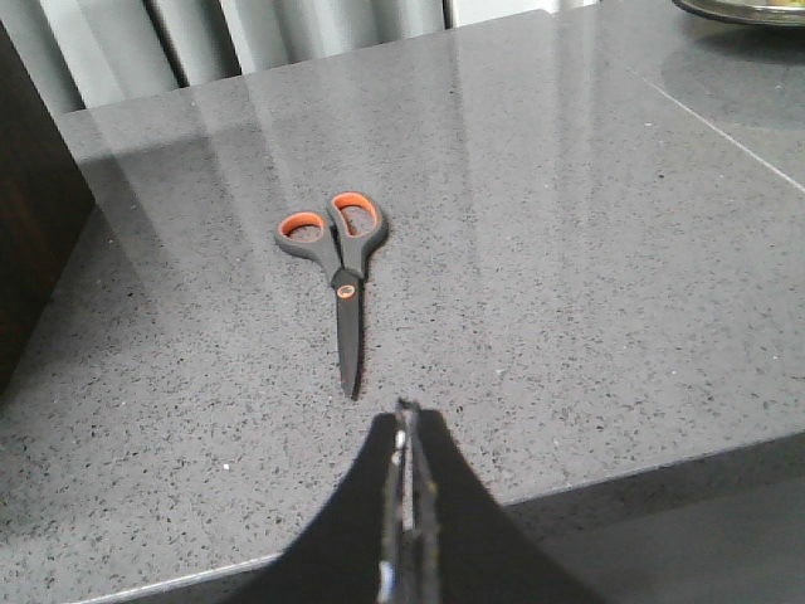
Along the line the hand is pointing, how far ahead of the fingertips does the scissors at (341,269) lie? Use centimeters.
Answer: About 27.5 centimeters.
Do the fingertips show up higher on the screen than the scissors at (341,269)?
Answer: No.
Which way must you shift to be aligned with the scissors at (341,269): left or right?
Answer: Left.
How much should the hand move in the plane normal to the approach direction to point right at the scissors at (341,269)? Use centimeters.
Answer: 3.9 centimeters to the left, then 5.6 centimeters down.
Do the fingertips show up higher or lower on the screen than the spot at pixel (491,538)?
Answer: Higher.
